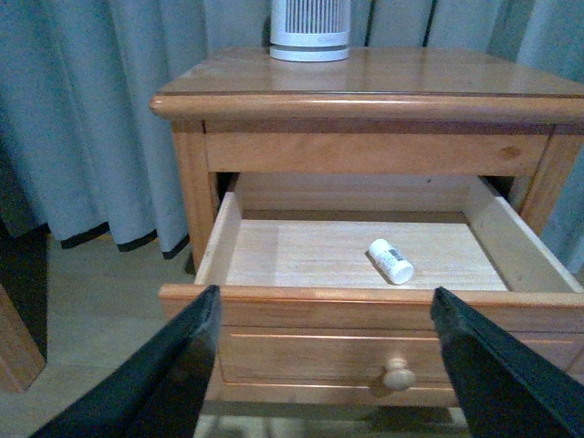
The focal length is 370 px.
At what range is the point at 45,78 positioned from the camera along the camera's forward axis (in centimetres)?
73.2

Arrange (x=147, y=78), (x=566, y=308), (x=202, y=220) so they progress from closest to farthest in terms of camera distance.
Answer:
(x=566, y=308)
(x=202, y=220)
(x=147, y=78)

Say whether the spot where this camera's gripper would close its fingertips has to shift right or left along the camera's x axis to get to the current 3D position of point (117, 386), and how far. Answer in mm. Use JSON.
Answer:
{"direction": "left", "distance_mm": 40}

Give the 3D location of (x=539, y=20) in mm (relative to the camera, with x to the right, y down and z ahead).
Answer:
(413, -339, 602)

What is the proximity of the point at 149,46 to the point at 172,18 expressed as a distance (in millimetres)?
66

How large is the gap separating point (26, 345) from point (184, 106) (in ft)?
1.737

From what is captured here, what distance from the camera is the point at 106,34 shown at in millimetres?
702

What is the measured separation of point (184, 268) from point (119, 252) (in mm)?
197

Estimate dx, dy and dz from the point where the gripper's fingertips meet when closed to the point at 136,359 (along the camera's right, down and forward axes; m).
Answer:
(-0.040, 0.005, -0.030)

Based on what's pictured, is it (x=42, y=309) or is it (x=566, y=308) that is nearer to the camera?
(x=566, y=308)

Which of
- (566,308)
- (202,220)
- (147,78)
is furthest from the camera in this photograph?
(147,78)

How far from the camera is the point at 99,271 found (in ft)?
2.884

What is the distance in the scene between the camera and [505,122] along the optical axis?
0.397 metres

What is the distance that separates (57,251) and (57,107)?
0.385 m

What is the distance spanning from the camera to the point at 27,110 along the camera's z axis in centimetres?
72.8

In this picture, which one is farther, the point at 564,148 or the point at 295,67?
the point at 295,67

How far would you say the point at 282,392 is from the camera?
0.339 m

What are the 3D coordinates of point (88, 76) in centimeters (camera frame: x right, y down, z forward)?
(-39.9, -29.0, 70.8)

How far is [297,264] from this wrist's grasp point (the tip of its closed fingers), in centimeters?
35.7

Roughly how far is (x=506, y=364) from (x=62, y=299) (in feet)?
3.003

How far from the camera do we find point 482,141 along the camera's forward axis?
1.350 feet

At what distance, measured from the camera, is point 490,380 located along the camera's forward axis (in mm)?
76

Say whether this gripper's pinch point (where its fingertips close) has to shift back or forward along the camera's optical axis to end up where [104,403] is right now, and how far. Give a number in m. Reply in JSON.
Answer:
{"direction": "back", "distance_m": 0.041}

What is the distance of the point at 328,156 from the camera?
423 millimetres

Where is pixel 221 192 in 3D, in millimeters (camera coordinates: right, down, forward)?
(-95, -44, 494)

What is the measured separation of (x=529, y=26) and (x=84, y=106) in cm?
83.6

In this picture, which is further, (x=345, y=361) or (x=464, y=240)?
(x=464, y=240)
